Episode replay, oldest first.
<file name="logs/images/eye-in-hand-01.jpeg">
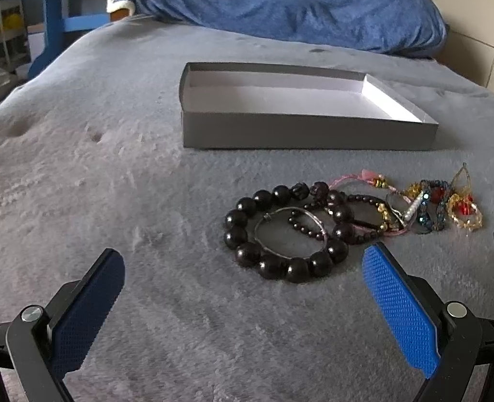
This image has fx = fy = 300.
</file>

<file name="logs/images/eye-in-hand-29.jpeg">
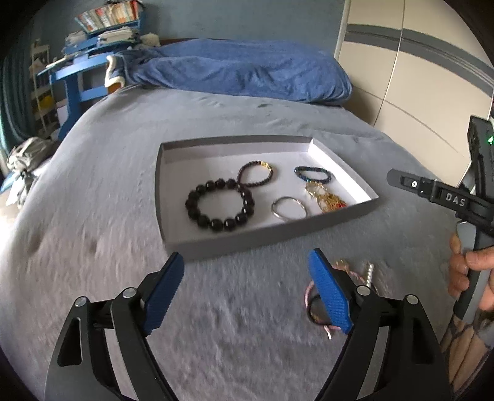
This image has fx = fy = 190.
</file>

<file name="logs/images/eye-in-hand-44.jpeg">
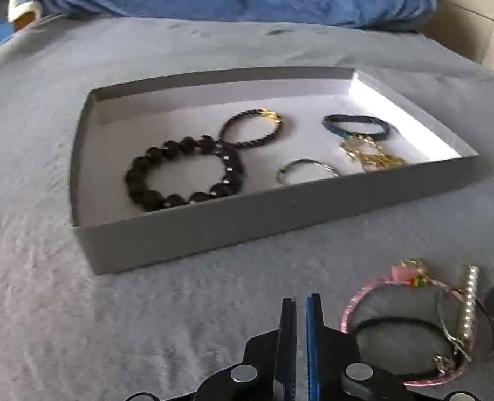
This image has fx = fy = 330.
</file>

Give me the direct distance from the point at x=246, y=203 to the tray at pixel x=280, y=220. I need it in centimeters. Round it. 3 cm
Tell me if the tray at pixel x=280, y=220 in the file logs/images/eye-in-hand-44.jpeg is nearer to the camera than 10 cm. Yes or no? no
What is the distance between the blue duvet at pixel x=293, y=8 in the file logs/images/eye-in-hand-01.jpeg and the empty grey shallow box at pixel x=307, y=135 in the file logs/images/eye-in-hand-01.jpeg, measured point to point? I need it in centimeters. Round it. 94 cm
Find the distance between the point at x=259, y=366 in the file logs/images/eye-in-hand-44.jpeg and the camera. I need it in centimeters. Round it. 8 cm
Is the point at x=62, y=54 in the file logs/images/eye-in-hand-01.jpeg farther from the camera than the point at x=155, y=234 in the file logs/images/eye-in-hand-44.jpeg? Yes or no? yes
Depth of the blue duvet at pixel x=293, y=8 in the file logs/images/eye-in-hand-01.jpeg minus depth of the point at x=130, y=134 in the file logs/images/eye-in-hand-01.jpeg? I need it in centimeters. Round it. 66 cm
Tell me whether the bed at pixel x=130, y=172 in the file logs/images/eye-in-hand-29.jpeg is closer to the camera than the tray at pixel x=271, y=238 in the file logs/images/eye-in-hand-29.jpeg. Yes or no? no
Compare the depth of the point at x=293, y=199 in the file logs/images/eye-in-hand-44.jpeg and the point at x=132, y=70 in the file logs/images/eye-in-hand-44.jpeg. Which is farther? the point at x=132, y=70 in the file logs/images/eye-in-hand-44.jpeg
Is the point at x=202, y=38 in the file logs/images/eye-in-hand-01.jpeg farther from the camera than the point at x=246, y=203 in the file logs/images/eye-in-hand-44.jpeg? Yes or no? yes
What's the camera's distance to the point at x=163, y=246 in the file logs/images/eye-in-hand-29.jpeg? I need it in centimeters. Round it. 14 cm
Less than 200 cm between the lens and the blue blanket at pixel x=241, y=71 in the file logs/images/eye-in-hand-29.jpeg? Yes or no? yes
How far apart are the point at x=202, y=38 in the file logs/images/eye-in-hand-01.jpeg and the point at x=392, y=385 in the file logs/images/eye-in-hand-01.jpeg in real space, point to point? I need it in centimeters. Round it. 84 cm
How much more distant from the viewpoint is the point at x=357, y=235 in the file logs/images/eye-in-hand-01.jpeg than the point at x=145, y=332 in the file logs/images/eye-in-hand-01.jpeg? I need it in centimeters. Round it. 6 cm
